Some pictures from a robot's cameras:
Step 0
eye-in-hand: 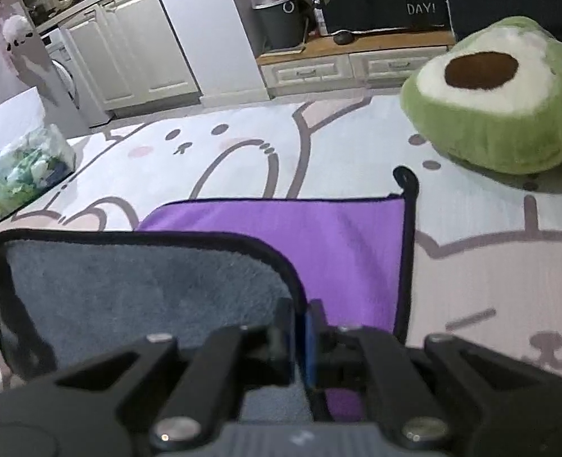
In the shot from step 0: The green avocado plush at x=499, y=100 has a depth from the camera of 276 mm.
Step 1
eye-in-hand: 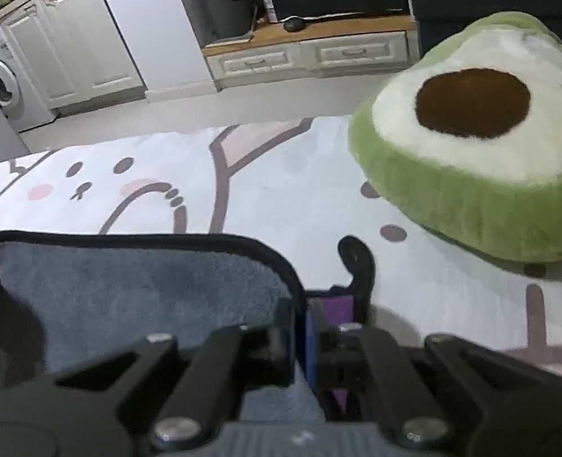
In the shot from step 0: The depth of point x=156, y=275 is 183 mm.
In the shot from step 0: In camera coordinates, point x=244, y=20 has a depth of 1977 mm.
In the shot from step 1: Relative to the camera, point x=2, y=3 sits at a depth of 2075 mm.
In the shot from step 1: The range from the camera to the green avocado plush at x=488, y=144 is 185 mm.
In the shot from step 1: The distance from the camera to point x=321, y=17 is 1763 mm.
